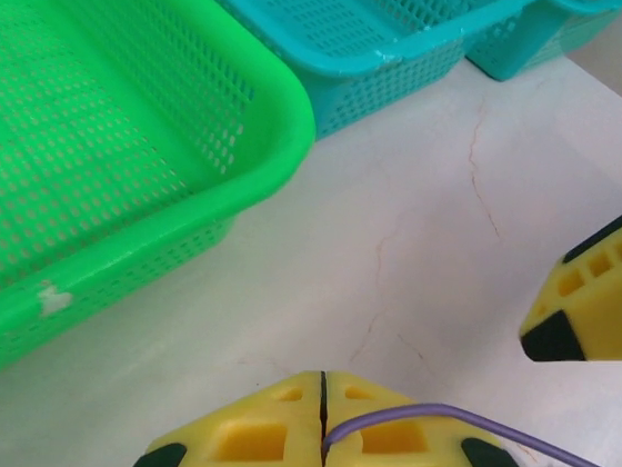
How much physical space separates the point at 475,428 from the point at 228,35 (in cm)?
23.8

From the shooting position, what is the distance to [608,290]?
150mm

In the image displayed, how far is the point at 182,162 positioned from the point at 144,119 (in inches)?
1.91

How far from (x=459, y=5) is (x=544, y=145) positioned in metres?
0.153

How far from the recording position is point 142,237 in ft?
0.526

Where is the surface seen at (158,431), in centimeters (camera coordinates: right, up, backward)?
(-7.4, -9.6, -21.2)

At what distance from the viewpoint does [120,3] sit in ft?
0.982

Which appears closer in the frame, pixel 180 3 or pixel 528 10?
pixel 180 3

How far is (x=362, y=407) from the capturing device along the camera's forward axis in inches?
2.93

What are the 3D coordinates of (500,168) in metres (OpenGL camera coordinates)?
(0.166, 0.057, -0.378)

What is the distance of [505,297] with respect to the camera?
30.2 cm

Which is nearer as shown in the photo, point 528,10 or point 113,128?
point 113,128

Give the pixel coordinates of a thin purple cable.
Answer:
[439,414]

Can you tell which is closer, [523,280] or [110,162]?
[110,162]

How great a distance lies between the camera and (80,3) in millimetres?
331

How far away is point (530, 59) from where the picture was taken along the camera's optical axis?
1.391ft

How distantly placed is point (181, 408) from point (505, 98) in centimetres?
41.3

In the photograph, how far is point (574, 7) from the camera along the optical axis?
348mm
